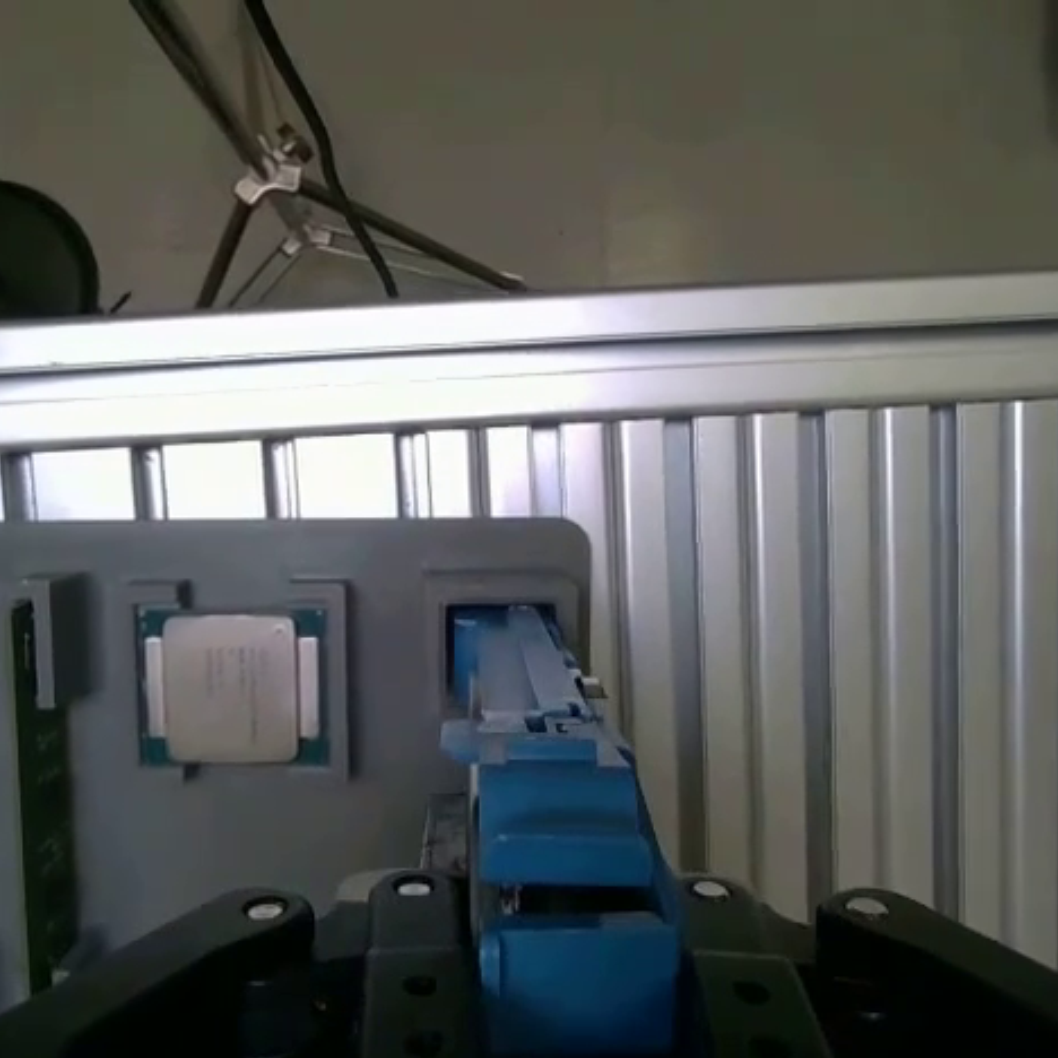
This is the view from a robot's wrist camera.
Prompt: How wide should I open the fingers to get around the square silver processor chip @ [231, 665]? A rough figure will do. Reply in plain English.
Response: The square silver processor chip @ [231, 665] is roughly 0.04 m across.

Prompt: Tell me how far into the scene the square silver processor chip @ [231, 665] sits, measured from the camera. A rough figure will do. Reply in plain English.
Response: The image puts the square silver processor chip @ [231, 665] at a depth of 0.25 m.

